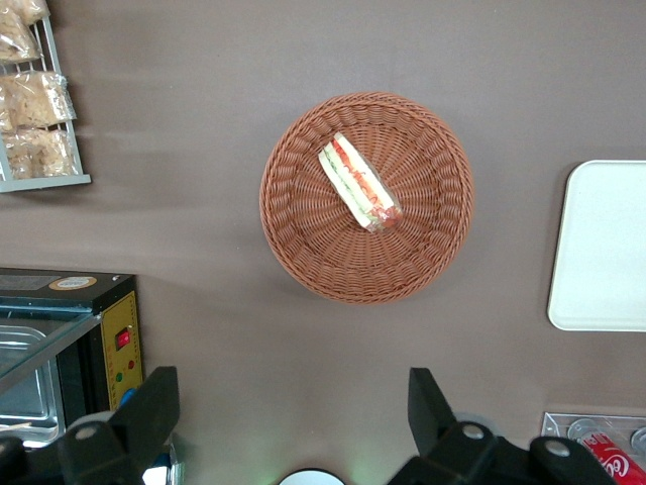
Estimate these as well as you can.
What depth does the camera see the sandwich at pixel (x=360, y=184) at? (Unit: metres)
Estimated at 0.491 metres.
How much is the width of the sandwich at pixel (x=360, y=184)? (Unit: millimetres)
About 53 millimetres.
